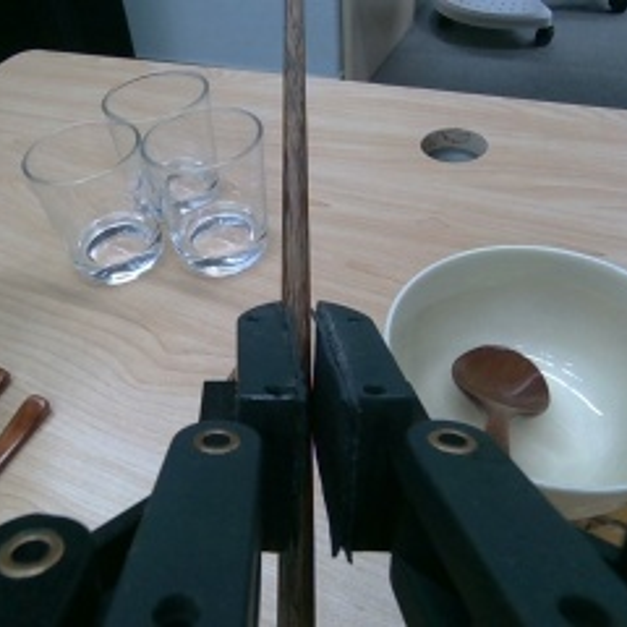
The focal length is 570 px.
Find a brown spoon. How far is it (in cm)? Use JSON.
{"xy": [497, 377], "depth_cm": 26.0}
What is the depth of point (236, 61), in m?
1.759
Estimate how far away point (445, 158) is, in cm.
43.2
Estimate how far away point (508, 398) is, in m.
0.247
